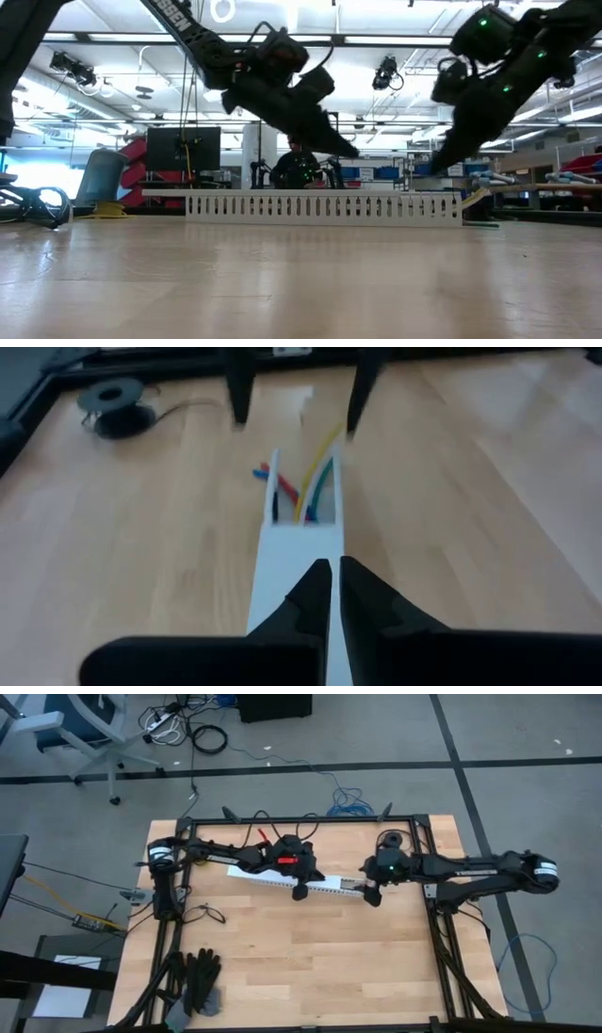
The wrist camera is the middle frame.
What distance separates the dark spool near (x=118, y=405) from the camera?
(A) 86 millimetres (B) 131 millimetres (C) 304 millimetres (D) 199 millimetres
C
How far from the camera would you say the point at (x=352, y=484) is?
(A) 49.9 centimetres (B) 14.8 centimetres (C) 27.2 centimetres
C
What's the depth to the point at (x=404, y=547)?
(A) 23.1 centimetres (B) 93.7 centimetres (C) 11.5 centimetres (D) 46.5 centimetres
A
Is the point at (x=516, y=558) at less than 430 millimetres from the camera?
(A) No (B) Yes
B
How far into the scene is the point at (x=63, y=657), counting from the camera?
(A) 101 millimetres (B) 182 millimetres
B
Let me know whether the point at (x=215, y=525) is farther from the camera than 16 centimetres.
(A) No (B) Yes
B
